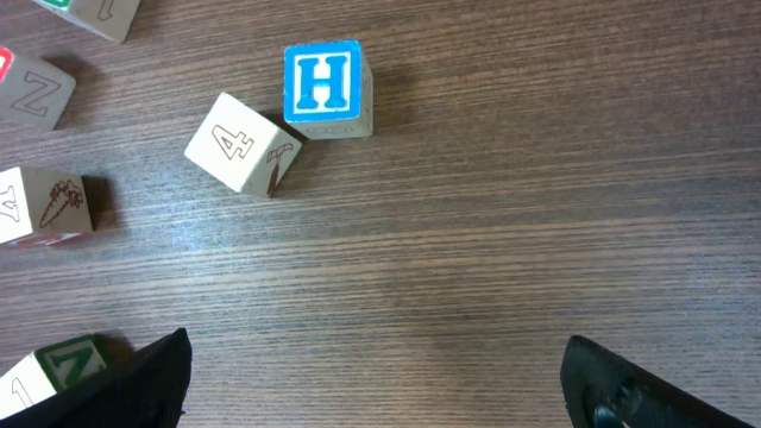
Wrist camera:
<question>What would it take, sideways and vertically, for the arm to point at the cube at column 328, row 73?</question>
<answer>Left: 19 mm, up: 59 mm</answer>
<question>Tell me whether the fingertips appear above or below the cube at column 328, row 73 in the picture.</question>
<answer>Below</answer>
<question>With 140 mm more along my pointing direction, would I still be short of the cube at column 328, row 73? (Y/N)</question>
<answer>N</answer>
